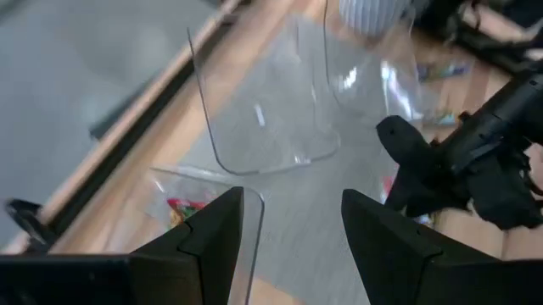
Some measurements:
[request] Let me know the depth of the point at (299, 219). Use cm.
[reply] The point at (299, 219) sits about 43.1 centimeters away.
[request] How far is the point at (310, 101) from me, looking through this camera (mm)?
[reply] Roughly 515 millimeters from the viewpoint.
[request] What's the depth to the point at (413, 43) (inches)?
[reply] I'd estimate 24.9 inches.
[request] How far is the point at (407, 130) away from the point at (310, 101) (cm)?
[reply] The distance is about 26.5 centimeters.
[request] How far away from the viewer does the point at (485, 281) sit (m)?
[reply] The point at (485, 281) sits about 0.044 meters away.
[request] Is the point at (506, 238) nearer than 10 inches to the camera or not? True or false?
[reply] false
